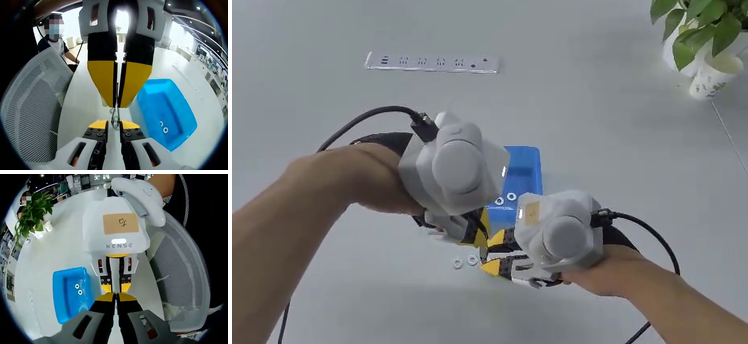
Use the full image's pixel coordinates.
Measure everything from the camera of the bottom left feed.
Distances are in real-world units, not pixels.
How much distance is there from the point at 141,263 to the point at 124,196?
0.23 m

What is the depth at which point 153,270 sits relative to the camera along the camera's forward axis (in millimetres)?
270

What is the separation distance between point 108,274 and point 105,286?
3.1cm

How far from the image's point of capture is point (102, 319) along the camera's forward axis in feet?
0.15

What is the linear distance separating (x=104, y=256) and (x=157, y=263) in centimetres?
22.0

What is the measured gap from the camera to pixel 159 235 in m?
0.24

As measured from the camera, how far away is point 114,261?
25.3cm

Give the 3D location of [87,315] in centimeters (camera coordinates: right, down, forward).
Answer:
(-2.4, 5.0, 4.9)

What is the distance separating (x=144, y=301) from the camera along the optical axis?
0.19 metres

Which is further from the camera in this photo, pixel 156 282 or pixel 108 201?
pixel 156 282

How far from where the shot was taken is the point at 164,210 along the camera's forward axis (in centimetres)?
17.7

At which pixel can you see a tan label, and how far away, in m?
(120, 223), 0.048 m

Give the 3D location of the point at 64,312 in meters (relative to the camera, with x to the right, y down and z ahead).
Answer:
(-0.162, 0.169, 0.151)

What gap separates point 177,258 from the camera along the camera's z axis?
187 mm

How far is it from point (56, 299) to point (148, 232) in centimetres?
40.5

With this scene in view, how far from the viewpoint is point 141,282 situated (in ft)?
0.72

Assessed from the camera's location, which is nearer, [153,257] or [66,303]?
[66,303]

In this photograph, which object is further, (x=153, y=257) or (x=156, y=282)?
(x=153, y=257)
